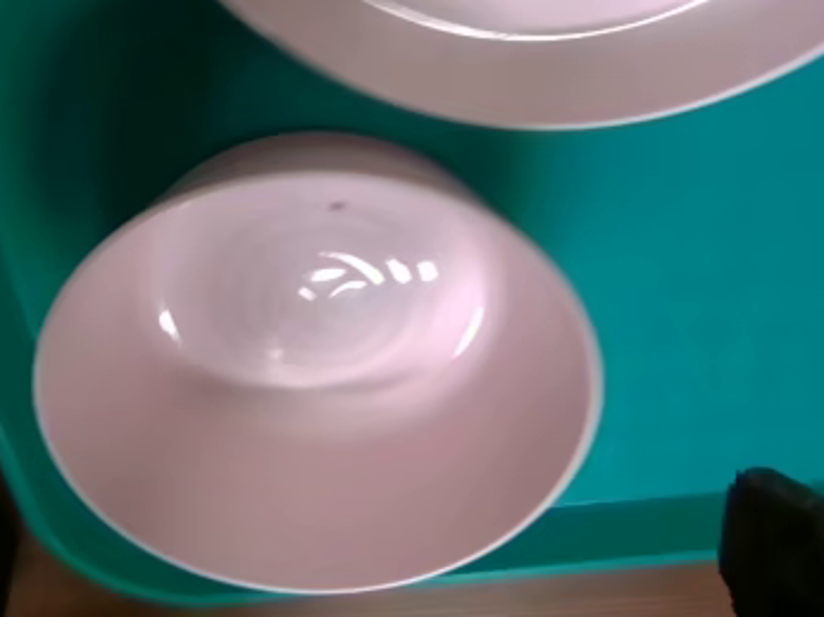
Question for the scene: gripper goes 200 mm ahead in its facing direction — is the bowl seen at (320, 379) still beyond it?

no

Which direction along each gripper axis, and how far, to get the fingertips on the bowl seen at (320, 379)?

10 mm to the left; 64 mm down; 106 mm forward

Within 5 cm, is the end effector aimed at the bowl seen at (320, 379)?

no

